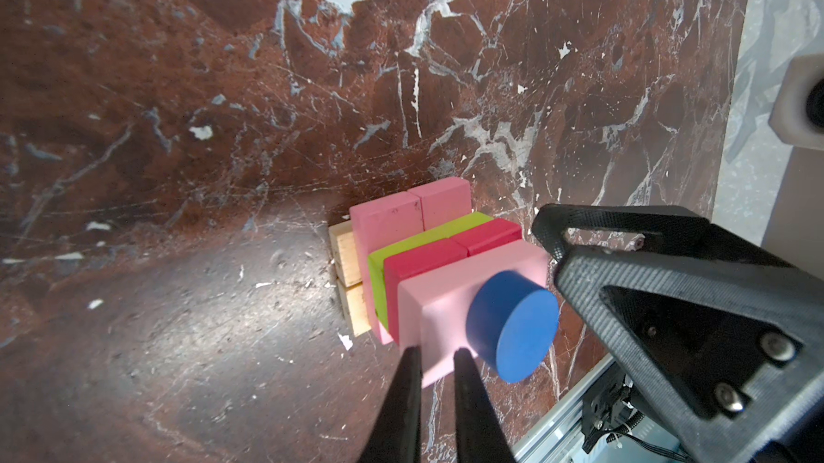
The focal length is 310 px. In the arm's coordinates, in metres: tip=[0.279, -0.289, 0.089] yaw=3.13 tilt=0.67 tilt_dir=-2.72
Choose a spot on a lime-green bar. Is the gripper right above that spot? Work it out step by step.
Lime-green bar: pixel (420, 240)
Going straight down, the gripper lands at: (395, 322)
Gap right in the picture ≈ 0.021 m
Gap up in the picture ≈ 0.021 m
Picture right, in the arm's axes = (cos(yaw), sin(yaw)) = (cos(3.13), sin(3.13)) = (-1.000, 0.012)
Picture up, in the arm's axes = (-sin(yaw), cos(yaw)) = (-0.012, -1.000)
Move = gap right * picture right + gap up * picture up = 0.021 * (-1.000, 0.012) + 0.021 * (-0.012, -1.000) = (-0.021, -0.021) m
Goal = tip + move = (0.279, -0.289) + (-0.021, -0.021) = (0.258, -0.310) m
Distance to move = sqrt((-0.021)^2 + (-0.021)^2) = 0.030 m
Lined up (within 0.02 m)? 0.030 >= 0.02, so no
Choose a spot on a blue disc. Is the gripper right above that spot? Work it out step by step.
Blue disc: pixel (513, 326)
Going straight down, the gripper lands at: (395, 322)
Gap right in the picture ≈ 0.019 m
Gap up in the picture ≈ 0.012 m
Picture right, in the arm's axes = (cos(yaw), sin(yaw)) = (cos(3.13), sin(3.13)) = (-1.000, 0.012)
Picture up, in the arm's axes = (-sin(yaw), cos(yaw)) = (-0.012, -1.000)
Move = gap right * picture right + gap up * picture up = 0.019 * (-1.000, 0.012) + 0.012 * (-0.012, -1.000) = (-0.019, -0.012) m
Goal = tip + move = (0.279, -0.289) + (-0.019, -0.012) = (0.260, -0.301) m
Distance to move = sqrt((-0.019)^2 + (-0.012)^2) = 0.022 m
Lined up (within 0.02 m)? 0.022 >= 0.02, so no
